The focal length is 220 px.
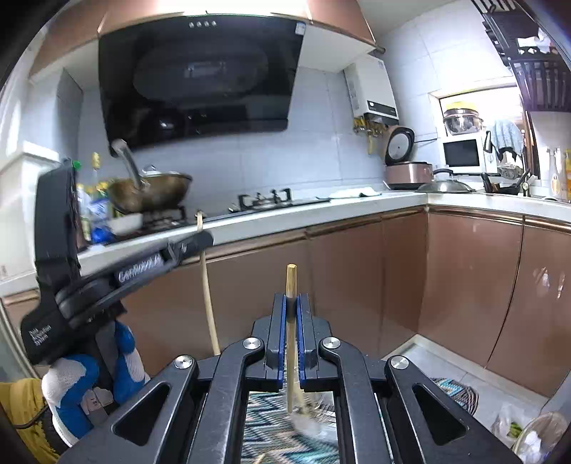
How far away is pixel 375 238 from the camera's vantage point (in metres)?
0.692

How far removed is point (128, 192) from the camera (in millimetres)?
524

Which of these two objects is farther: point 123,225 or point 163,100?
point 163,100

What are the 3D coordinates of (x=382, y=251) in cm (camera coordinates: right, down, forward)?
(33.6, 6.5, 71.3)

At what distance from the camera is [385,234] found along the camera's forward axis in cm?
70.9

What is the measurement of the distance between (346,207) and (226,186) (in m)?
0.645

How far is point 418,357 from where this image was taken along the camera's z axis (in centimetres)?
84.1

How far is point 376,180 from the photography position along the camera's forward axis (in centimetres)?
138.9

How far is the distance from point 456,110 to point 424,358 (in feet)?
4.731

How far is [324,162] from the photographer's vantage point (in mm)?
1229

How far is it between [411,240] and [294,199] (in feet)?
2.065

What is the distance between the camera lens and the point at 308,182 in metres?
1.205

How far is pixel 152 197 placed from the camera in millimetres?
576

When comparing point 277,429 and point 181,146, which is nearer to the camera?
point 277,429

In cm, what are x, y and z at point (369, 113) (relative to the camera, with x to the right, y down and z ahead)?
(51.8, -74.8, 116.4)

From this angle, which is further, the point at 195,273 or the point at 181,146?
the point at 181,146

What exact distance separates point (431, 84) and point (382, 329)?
1558 mm

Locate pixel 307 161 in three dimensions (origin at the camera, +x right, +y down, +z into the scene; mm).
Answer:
(121, -395, 1186)

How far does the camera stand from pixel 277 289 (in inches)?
22.50

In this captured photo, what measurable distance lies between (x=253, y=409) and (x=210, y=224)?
0.419 metres

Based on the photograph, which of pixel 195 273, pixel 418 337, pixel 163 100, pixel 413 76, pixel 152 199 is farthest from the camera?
pixel 413 76

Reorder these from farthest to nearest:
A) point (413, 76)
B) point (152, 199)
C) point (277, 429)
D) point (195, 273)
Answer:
point (413, 76)
point (152, 199)
point (195, 273)
point (277, 429)

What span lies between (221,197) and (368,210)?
69.7 cm
